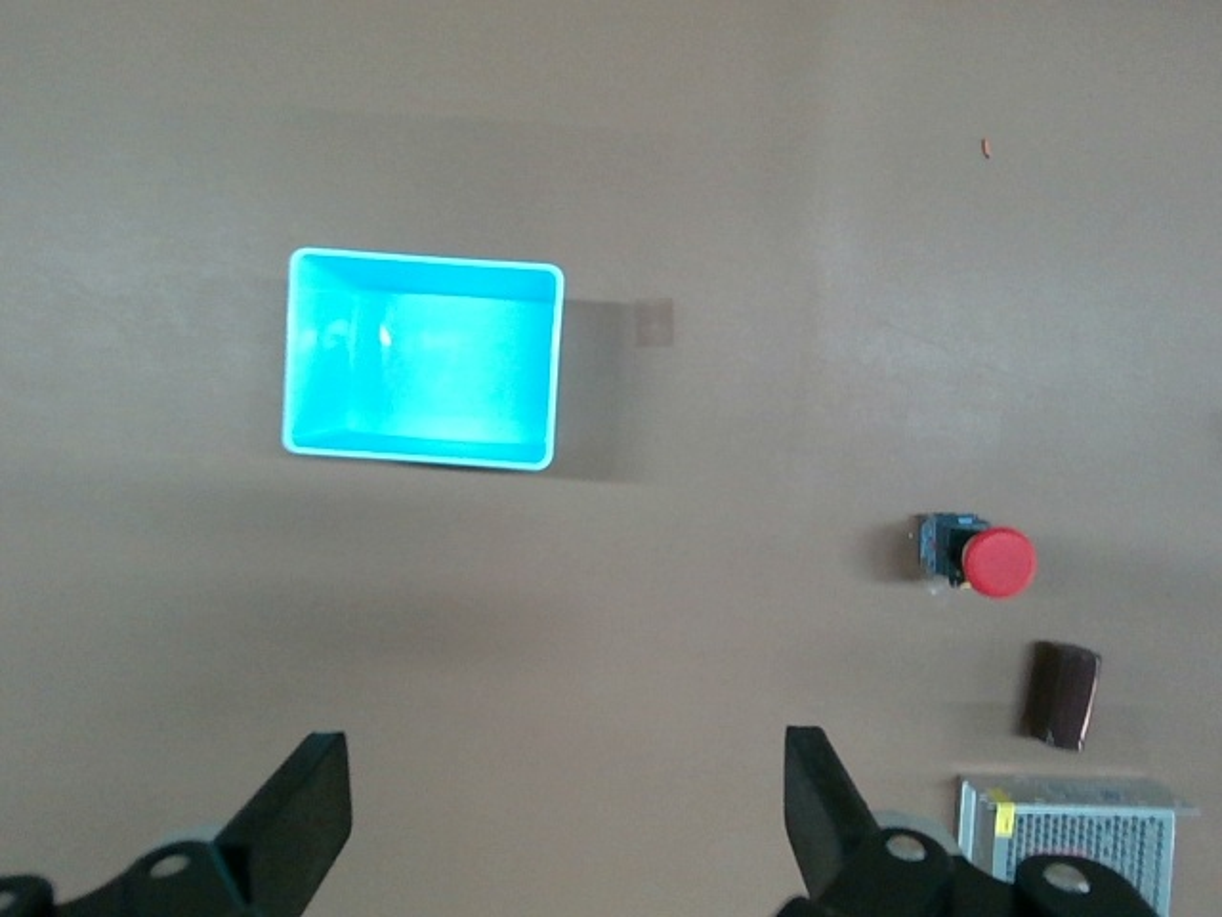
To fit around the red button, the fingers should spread 4.1 cm.
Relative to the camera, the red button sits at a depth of 40.2 cm.
